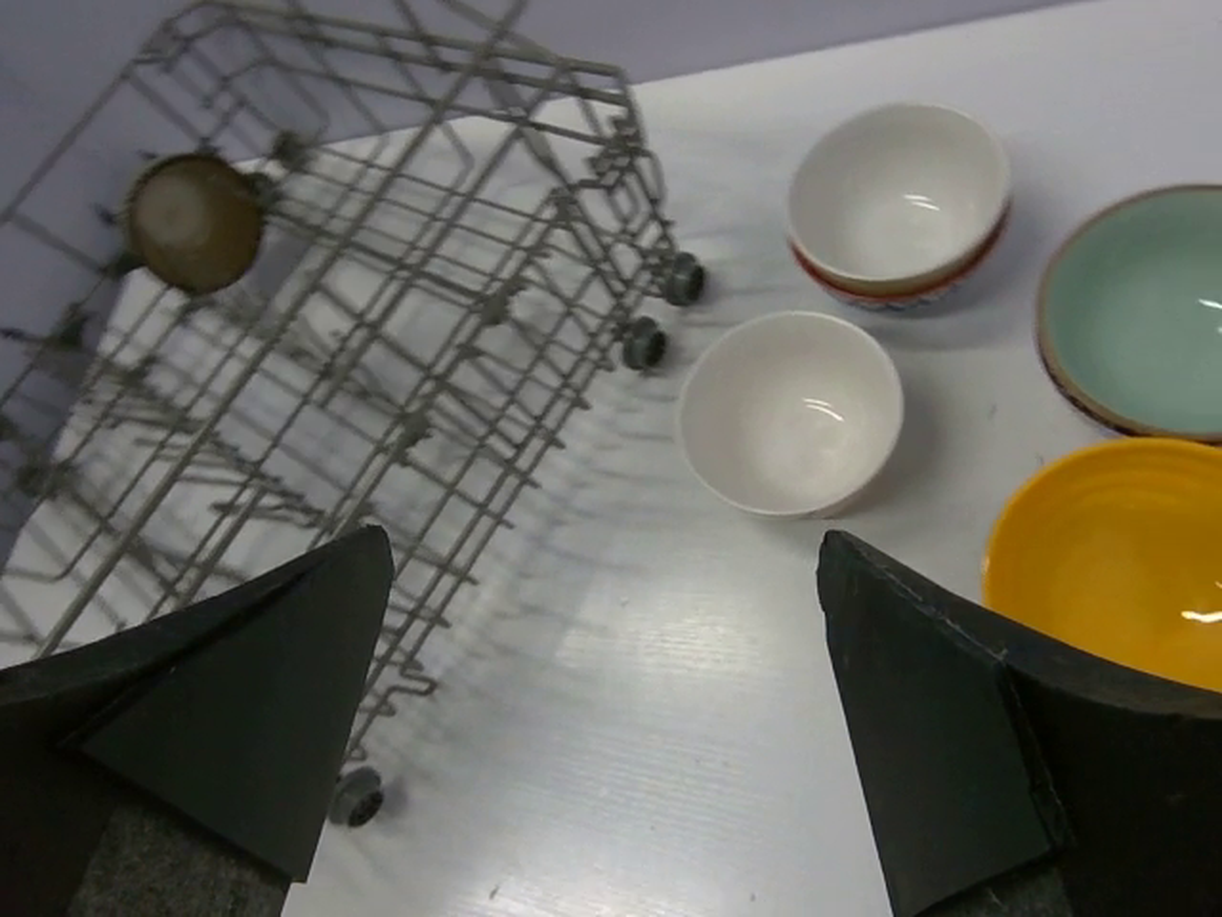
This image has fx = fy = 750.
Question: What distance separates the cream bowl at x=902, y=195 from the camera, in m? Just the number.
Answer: 0.44

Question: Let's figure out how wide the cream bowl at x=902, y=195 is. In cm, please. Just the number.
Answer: 11

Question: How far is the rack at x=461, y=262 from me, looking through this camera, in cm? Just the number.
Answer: 58

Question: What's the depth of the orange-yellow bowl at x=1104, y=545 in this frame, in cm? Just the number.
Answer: 32

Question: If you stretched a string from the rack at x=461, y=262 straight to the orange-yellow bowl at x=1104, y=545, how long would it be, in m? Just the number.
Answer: 0.46

